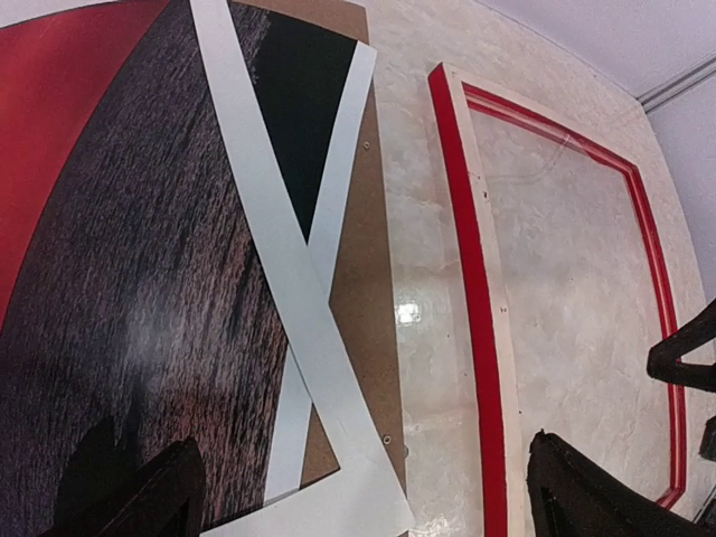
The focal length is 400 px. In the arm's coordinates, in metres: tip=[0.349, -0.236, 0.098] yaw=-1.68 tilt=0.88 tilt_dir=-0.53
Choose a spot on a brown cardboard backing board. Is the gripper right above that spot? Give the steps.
Brown cardboard backing board: pixel (361, 297)
Where the gripper would land: (279, 436)
Gap right in the image ~ 0.042 m
Gap up in the image ~ 0.070 m
Image right, in the arm's axes = (cos(yaw), sin(yaw)) = (cos(-1.68), sin(-1.68)) = (-0.109, -0.994)
Image up, in the arm's axes = (-sin(yaw), cos(yaw)) = (0.994, -0.109)
Move = gap right * image right + gap up * image up = 0.042 * (-0.109, -0.994) + 0.070 * (0.994, -0.109) = (0.065, -0.049) m
New position = tip + move = (0.349, -0.236) + (0.065, -0.049) = (0.414, -0.285) m
Distance to move = sqrt(0.065**2 + (-0.049)**2) = 0.081 m
Lined up (within 0.02 m)? 0.081 >= 0.02, so no
